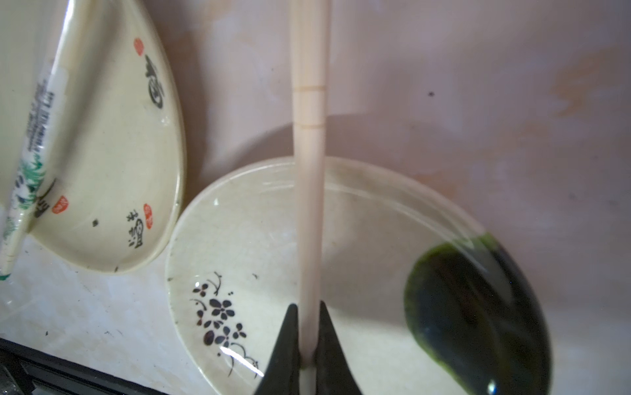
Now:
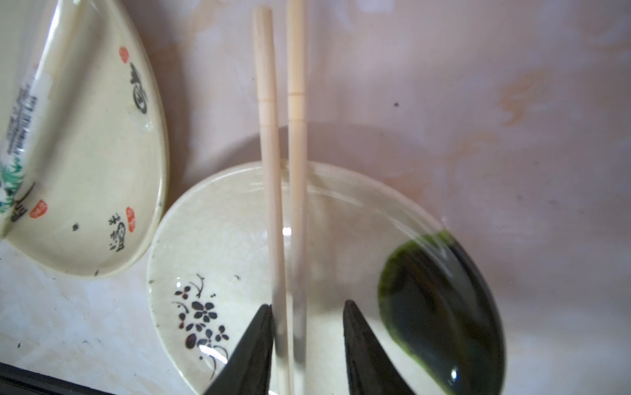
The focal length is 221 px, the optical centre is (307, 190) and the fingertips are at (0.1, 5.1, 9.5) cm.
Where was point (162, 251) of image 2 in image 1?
[180, 249]
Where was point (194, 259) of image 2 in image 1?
[211, 258]
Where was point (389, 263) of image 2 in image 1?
[419, 266]
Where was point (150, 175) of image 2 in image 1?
[167, 172]
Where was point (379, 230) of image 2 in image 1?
[409, 230]
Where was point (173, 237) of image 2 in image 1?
[191, 235]
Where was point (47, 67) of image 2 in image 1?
[63, 62]
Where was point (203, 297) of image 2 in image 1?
[221, 295]
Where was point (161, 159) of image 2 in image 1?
[178, 155]
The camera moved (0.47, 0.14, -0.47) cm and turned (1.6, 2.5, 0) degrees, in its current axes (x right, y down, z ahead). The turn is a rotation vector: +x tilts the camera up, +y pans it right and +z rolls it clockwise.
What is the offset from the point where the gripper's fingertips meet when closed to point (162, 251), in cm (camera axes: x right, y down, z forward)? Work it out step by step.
In image 1: (180, 249)
Lens distortion: small
Corrected for the turn = (180, 249) rotated by (-1.6, -2.5, 0) degrees = (166, 257)
Disparity in y = 257 - 251 = 6 px, too small to triangulate
Depth by eye ≈ 9.7 cm
Right of the camera ≈ -6.4 cm
Down from the camera ≈ 2.5 cm
Offset = (right, down, depth) - fingertips = (-6.4, 2.5, 9.7) - (0.1, 5.1, 9.5) = (-6.5, -2.6, 0.2) cm
Would the fingertips close on that exact spot? no
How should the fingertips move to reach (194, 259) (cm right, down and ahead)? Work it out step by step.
In image 1: (211, 258)
Lens distortion: small
Corrected for the turn = (211, 258) rotated by (-1.6, -2.5, 0) degrees = (198, 266)
Disparity in y = 266 - 259 = 7 px, too small to triangulate
Depth by eye ≈ 10.5 cm
Right of the camera ≈ -5.4 cm
Down from the camera ≈ 3.1 cm
Offset = (right, down, depth) - fingertips = (-5.4, 3.1, 10.5) - (0.1, 5.1, 9.5) = (-5.5, -2.0, 1.0) cm
Would the fingertips close on that exact spot? no
